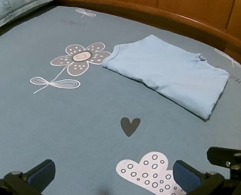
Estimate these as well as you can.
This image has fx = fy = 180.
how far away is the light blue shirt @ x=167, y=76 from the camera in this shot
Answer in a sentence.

It's roughly 39.0 centimetres from the lens.

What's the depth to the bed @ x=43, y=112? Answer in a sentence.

It's about 33.2 centimetres away.

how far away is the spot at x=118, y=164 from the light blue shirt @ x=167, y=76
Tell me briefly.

Around 22.2 centimetres.

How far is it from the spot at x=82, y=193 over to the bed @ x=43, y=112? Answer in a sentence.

I'd say 17.8 centimetres.

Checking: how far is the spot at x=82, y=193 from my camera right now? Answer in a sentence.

The spot at x=82, y=193 sits about 23.0 centimetres away.

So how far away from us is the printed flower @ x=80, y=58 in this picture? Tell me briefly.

Approximately 46.6 centimetres.

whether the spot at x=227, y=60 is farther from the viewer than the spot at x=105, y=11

No

